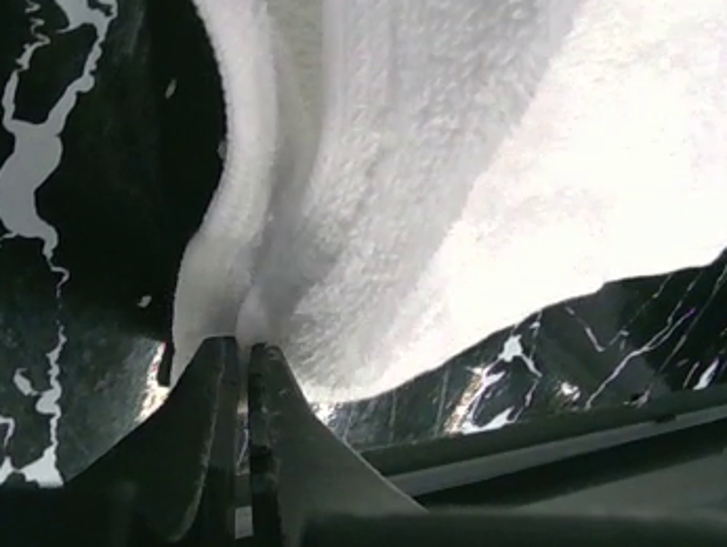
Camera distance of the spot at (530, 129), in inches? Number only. 6.0
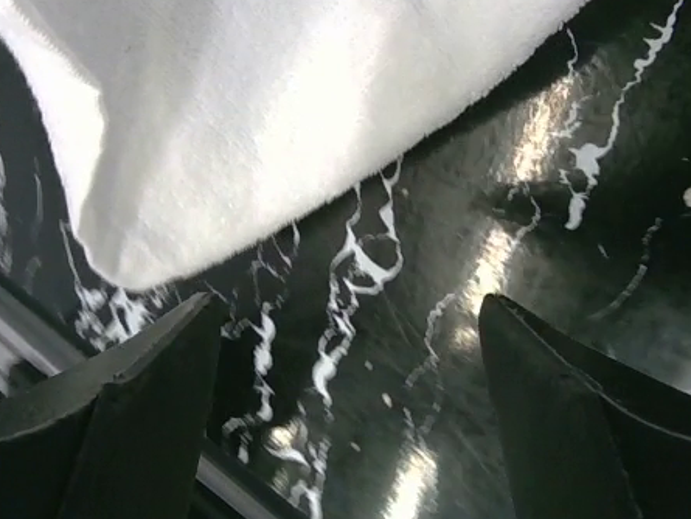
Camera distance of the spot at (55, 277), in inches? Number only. 14.3
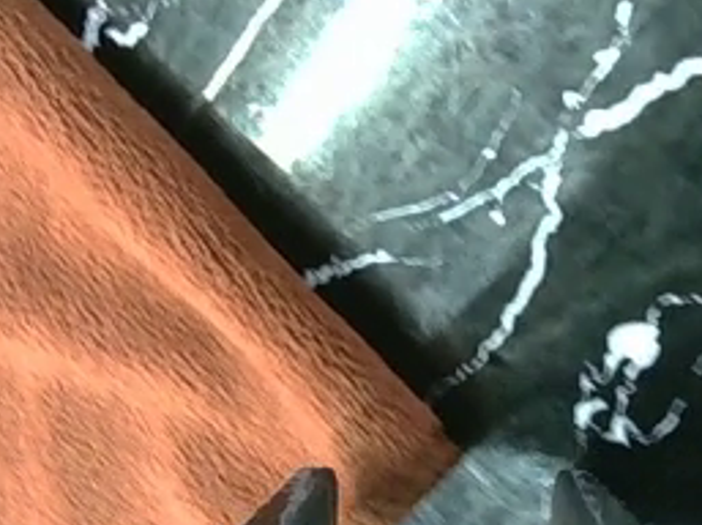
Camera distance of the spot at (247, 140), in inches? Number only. 6.3
